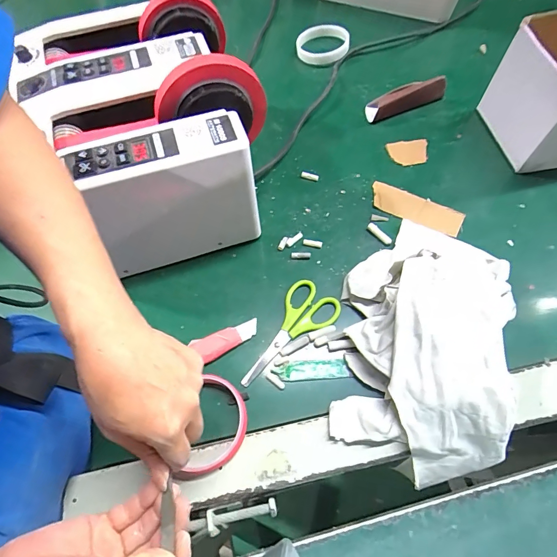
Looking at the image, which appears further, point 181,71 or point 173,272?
point 173,272

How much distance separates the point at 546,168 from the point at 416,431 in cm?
39.5

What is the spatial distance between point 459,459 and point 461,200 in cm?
30.4

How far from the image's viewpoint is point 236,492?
12.86 inches

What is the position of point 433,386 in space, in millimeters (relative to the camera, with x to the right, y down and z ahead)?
(135, 94, 326)

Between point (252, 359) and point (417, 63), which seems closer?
point (252, 359)

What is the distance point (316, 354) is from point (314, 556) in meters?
0.17

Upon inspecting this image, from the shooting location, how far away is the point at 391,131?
0.52 metres

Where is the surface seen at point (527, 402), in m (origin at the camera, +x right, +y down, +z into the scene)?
(0.234, 0.117, 0.353)

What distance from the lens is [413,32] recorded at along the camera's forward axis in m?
0.62

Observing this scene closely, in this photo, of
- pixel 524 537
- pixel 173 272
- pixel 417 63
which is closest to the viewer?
pixel 524 537

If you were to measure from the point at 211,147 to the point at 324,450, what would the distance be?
0.945ft

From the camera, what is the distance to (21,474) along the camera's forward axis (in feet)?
0.89

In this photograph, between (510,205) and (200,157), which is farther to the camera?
(510,205)

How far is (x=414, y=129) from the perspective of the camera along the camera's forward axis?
20.68 inches

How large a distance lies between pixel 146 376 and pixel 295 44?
0.61 m

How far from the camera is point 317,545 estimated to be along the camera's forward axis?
1.065 feet

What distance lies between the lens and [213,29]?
419 mm

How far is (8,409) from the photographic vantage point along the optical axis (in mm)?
274

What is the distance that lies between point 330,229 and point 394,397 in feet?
0.70

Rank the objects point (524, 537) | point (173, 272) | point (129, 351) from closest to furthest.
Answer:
point (129, 351) → point (524, 537) → point (173, 272)

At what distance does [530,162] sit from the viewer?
1.546 feet

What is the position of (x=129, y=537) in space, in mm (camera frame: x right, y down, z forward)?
(-103, 179, 259)
